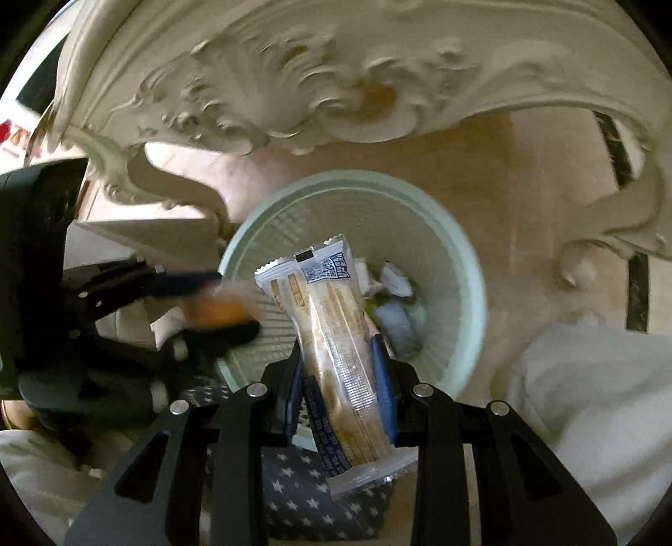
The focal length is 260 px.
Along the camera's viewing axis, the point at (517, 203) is 34 cm out.
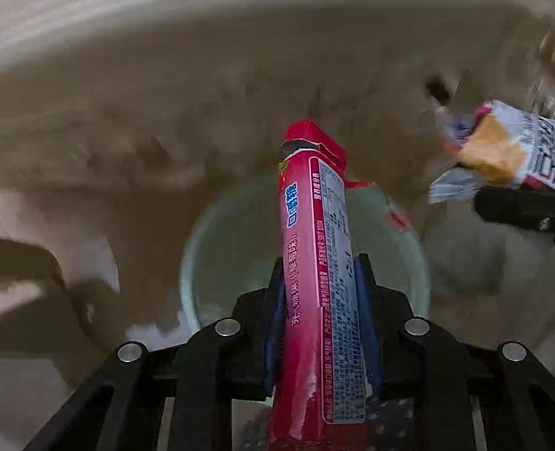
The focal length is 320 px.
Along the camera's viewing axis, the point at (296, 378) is 8 cm out.
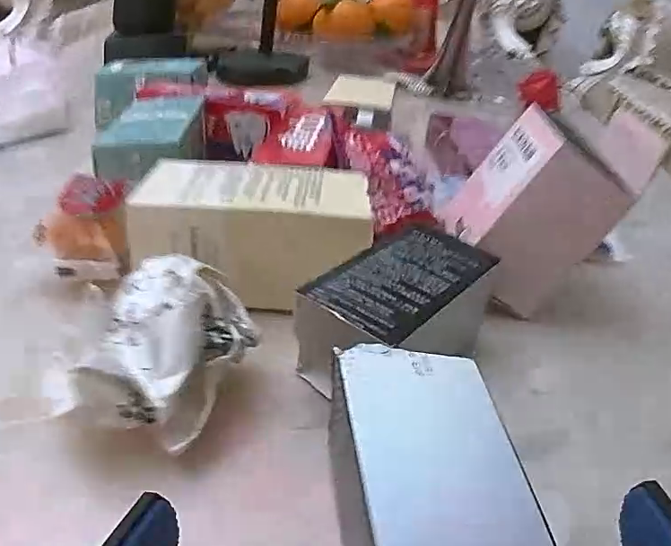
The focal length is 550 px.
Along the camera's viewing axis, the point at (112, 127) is 27 cm out.
